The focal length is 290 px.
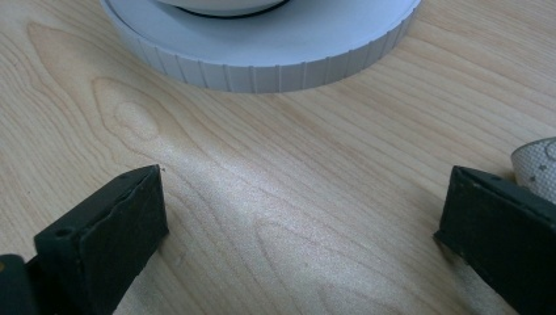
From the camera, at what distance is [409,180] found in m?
0.103

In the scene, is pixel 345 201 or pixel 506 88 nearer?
pixel 345 201

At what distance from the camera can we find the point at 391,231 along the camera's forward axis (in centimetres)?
9.5

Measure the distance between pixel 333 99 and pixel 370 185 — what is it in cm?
4.0

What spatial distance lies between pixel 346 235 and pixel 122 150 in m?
0.089

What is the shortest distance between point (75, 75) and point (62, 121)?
0.082 ft

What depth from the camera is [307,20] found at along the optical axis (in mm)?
124

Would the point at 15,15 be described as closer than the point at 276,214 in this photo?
No

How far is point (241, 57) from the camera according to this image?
11.4 centimetres

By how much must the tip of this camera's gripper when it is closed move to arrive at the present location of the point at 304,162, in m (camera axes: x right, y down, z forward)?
(0.001, -0.005, -0.005)

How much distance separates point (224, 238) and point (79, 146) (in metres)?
0.070

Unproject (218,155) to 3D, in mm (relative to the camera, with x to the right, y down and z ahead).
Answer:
(-23, -1, 109)

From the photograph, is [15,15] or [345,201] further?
[15,15]

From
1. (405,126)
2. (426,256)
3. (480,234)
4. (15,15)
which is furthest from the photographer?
(15,15)

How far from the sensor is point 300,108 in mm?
118

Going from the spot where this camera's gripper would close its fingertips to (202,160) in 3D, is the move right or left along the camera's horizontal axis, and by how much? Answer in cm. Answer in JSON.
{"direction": "left", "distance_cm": 3.7}

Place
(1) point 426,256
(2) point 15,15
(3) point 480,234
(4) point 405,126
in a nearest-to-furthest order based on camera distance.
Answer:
(3) point 480,234 → (1) point 426,256 → (4) point 405,126 → (2) point 15,15

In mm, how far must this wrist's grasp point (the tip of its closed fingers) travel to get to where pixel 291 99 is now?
32

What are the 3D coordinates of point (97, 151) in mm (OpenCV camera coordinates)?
(-70, -2, 110)

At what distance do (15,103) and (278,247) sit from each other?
127mm

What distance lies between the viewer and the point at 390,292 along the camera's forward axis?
0.285 ft

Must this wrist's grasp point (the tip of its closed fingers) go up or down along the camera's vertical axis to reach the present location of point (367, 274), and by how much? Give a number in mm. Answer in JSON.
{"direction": "down", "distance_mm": 30}

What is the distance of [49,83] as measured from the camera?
0.126m

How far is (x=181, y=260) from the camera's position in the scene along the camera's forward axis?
0.300ft

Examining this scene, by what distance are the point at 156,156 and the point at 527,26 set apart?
184 millimetres

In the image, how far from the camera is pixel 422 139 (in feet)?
0.364

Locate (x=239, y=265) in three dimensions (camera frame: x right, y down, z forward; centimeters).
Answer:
(-1.2, 3.5, 9.1)
